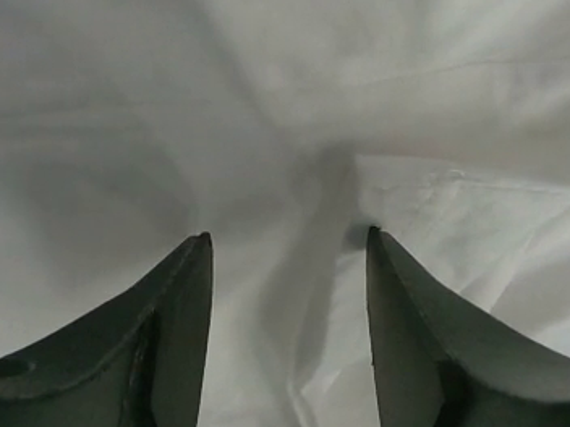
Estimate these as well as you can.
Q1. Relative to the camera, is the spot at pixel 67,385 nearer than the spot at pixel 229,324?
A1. Yes

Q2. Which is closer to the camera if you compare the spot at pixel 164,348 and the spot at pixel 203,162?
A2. spot at pixel 164,348

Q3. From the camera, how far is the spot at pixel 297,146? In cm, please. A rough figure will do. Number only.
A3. 16

